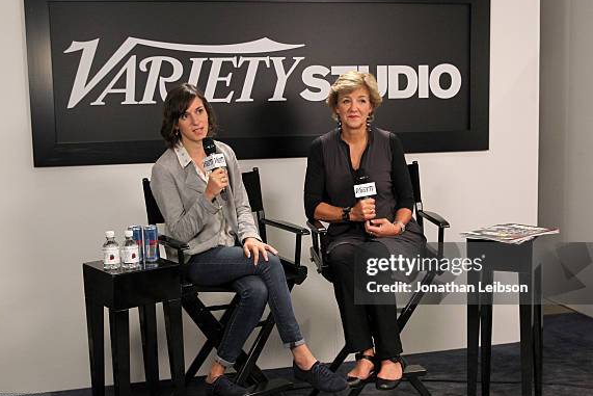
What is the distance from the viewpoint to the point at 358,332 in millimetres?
3495

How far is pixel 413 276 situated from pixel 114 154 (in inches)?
60.7

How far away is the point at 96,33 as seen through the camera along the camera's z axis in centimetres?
391

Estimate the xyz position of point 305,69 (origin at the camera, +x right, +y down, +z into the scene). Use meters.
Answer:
(0.05, -0.66, 4.21)

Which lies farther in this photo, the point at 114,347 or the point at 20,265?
the point at 20,265

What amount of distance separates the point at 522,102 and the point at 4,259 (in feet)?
9.32

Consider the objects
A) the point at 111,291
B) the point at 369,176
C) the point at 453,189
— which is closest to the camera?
the point at 111,291

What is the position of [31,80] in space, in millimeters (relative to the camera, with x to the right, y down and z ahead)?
(-1230, -545, 3834)

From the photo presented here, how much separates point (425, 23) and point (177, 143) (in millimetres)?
1555

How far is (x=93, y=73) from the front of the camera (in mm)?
3938

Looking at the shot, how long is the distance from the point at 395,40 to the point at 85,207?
180cm

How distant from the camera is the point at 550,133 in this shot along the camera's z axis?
18.0ft

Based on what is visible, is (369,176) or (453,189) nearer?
(369,176)

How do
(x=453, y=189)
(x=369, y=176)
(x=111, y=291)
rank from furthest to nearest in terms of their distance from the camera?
(x=453, y=189) > (x=369, y=176) > (x=111, y=291)

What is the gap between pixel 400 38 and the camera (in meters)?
4.33

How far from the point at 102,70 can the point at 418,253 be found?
68.0 inches

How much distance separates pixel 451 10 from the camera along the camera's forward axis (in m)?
4.39

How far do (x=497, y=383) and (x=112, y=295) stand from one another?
1.96 m

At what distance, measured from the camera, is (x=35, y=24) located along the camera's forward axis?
3.81 meters

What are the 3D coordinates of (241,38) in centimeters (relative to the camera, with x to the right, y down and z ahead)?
(-27, -79, 409)

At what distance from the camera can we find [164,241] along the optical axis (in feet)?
11.5

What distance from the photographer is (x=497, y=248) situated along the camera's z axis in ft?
10.9

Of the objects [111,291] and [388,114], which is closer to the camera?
[111,291]
